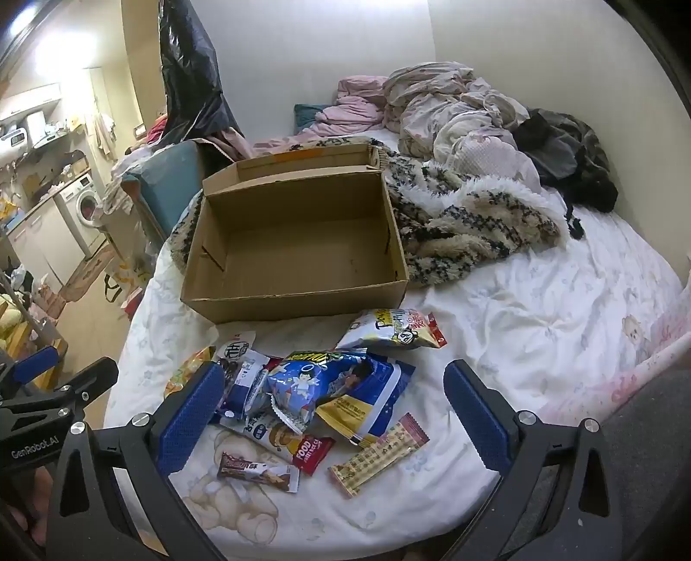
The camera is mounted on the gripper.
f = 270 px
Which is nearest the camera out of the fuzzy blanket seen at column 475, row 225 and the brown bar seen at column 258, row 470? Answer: the brown bar
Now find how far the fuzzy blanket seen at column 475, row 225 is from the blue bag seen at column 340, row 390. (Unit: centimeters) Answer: approximately 33.4 centimeters
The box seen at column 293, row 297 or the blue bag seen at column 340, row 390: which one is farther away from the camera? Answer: the box
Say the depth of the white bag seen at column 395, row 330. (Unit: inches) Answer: approximately 10.8 inches
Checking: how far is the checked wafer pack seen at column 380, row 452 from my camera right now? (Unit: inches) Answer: approximately 8.3 inches
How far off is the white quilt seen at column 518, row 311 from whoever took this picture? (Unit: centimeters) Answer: approximately 29.4 centimeters
